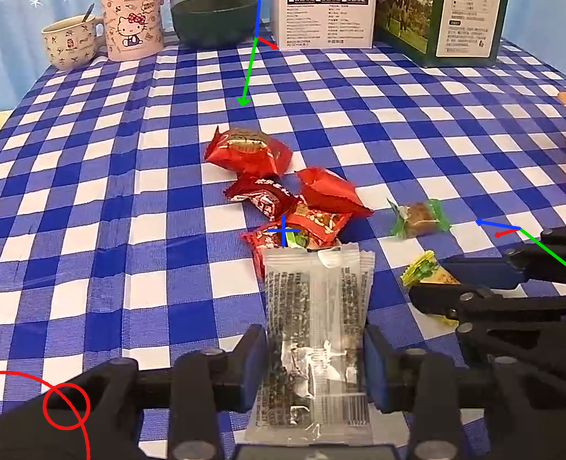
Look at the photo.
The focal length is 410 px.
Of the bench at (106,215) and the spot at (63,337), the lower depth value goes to the spot at (63,337).
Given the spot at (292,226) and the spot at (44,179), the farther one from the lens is the spot at (44,179).
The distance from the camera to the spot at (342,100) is 40 cm.
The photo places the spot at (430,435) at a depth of 6 cm.
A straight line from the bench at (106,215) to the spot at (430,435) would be 28 cm long.
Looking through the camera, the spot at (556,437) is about 5 cm away.
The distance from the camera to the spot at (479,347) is 14 cm.
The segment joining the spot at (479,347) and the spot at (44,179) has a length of 35 cm.
